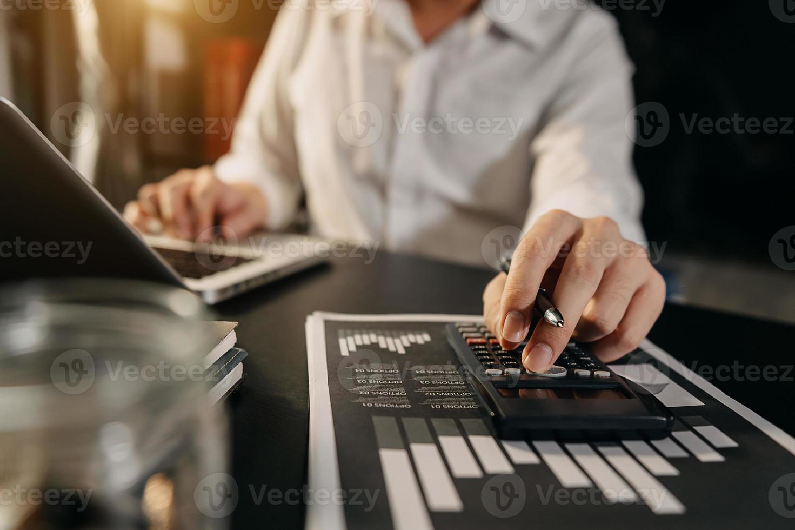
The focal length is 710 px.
- Grasp planning: width of the black pen at pixel (541, 300)? Report lengths in cm. Return JSON.
- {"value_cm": 1}
- i need the depth for the black calculator at pixel (554, 392)
Report lengths in cm. Return JSON.
- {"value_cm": 37}
- Compute the depth of the black pen at pixel (541, 300) in camera coordinates. Report lengths in cm. Return JSON.
- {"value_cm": 41}
